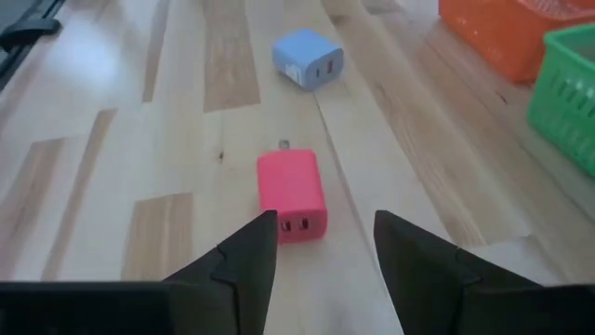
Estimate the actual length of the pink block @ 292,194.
about 0.050 meters
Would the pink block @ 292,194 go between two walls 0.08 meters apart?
yes
